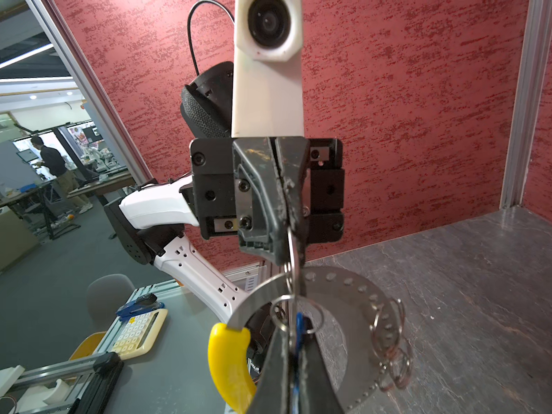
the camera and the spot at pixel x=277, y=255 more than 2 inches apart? yep
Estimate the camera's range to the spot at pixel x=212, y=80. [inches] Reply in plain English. The z-distance from the camera to the spot at pixel x=212, y=80 is 8.1 inches.
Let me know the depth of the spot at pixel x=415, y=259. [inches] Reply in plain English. The z-distance from the camera to the spot at pixel x=415, y=259 is 24.1 inches.
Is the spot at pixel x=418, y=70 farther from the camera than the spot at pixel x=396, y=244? nope
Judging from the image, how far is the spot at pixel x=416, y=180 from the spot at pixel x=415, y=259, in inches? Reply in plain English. A string stretched from the spot at pixel x=416, y=180 to the spot at pixel x=415, y=259 would measure 8.6 inches.
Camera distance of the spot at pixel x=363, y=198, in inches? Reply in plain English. In this image, the depth of the spot at pixel x=363, y=198 is roughly 27.4 inches.
